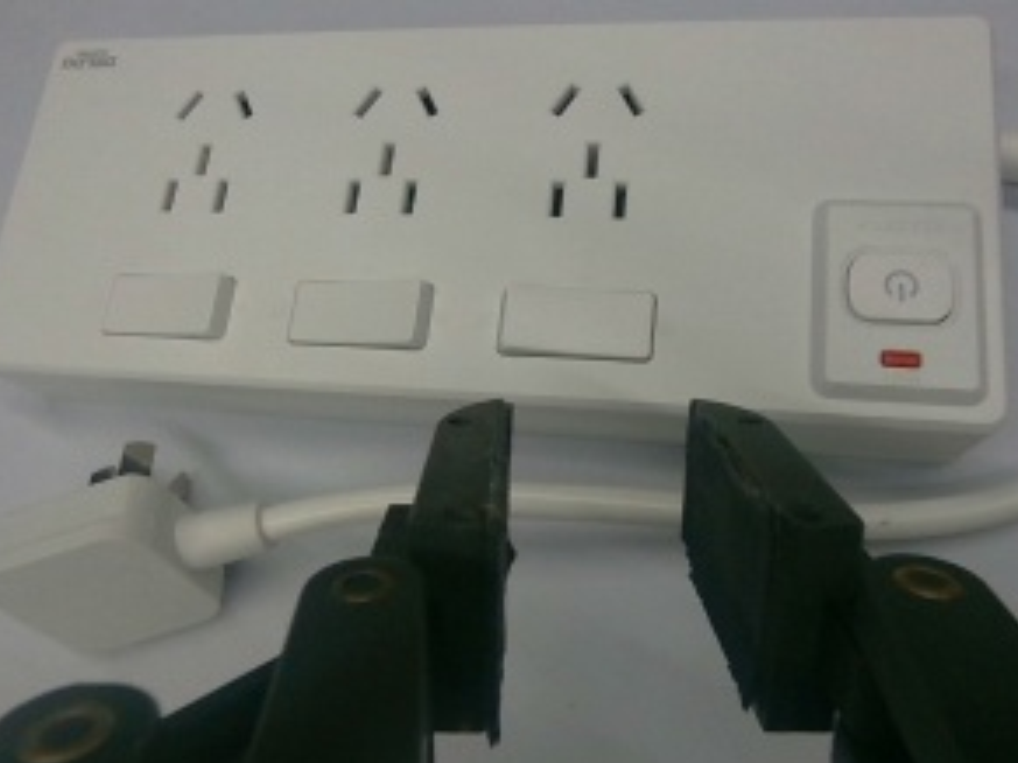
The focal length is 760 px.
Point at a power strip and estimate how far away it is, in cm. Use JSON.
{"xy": [491, 211], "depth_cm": 15.4}
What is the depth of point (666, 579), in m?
0.153
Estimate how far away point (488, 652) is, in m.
0.077
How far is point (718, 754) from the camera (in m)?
0.144
